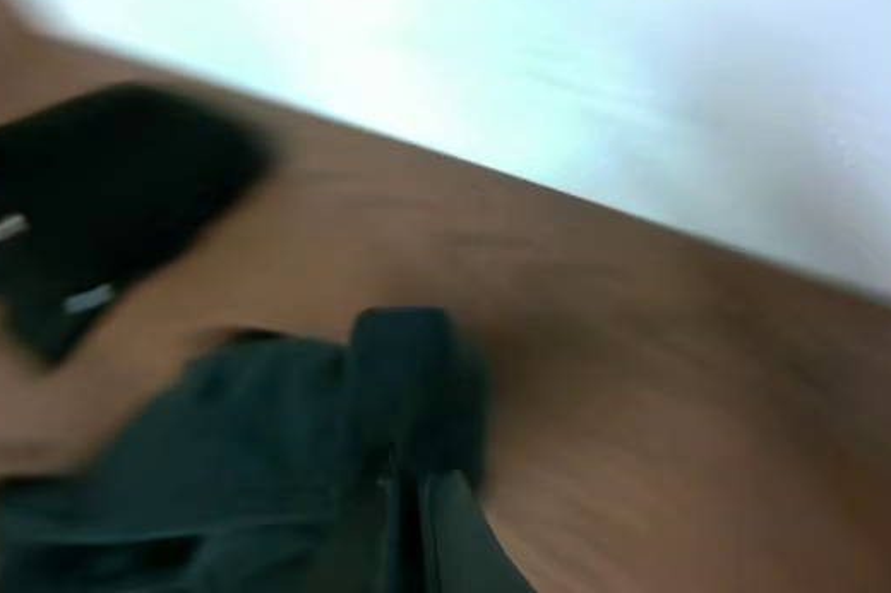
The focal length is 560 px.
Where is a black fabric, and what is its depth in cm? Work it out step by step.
Position in the image: (120, 167)
Endpoints: (26, 117), (159, 267)
Apparent span = √((159 - 26)² + (267 - 117)²) = 200 px
Physical span ≈ 22.1 cm
Depth = focal length × physical span / apparent span = 560 × 22.1 / 200 = 61.9 cm
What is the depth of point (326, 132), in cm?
66.1
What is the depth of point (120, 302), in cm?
59.0
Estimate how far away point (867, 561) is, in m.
0.395
